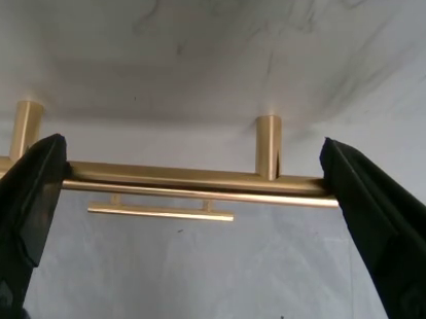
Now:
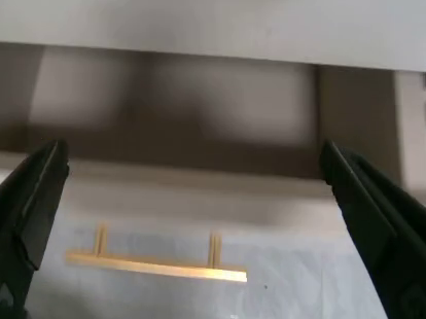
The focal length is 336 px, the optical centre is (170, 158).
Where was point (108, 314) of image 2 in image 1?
out of view
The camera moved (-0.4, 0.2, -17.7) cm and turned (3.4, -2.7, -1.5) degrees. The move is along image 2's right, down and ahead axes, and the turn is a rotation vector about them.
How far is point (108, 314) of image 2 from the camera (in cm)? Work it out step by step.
Match in image 1: out of view, so can't triangulate
Depth ≈ 66.0 cm
